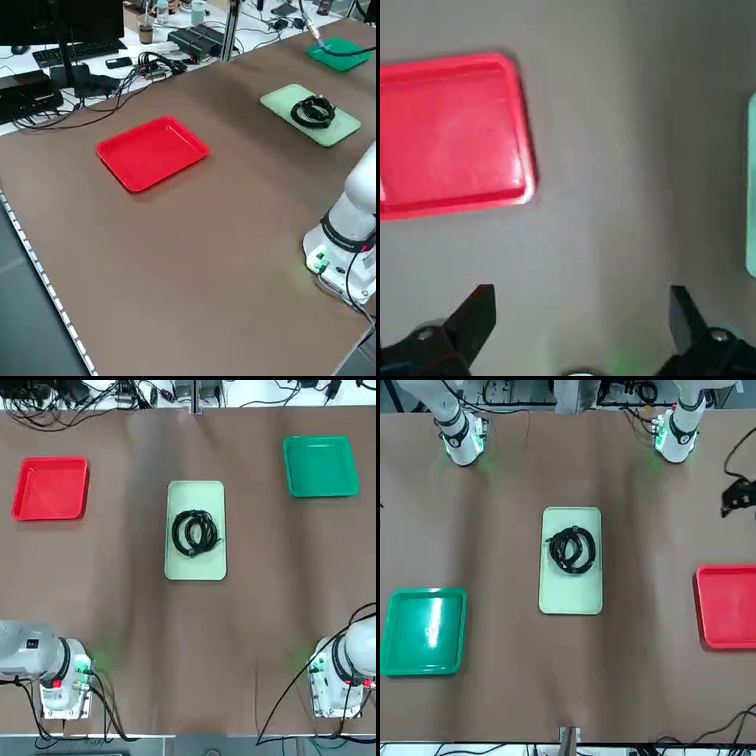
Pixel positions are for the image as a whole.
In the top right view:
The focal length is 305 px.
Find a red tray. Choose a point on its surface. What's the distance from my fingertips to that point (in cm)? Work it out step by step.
Where the fingertips would meet: pixel (584, 290), depth ≈ 15.6 cm
Red tray: pixel (439, 133), depth ≈ 55.2 cm
Ahead = object depth − fingertip depth = 55.2 − 15.6 = 39.6 cm
Right of the fingertips ≈ -28.7 cm
Down from the fingertips ≈ -15.8 cm
Distance = √(ahead² + right² + down²) = √(39.6² + (-28.7)² + (-15.8)²) = 51.4 cm
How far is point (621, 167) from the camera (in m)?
0.57
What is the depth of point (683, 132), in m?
0.56
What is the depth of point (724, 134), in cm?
55.9
